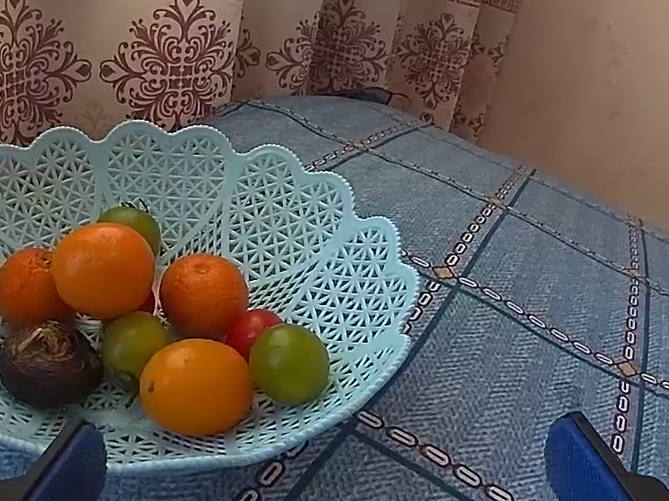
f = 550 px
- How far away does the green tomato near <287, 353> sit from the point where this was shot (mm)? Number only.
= 195
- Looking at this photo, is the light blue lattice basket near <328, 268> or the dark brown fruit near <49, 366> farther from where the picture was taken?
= light blue lattice basket
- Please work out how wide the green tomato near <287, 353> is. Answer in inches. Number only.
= 1.1
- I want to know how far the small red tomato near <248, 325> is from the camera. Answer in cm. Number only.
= 22.1
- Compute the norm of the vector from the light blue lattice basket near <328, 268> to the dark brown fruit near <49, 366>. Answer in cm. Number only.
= 13.6
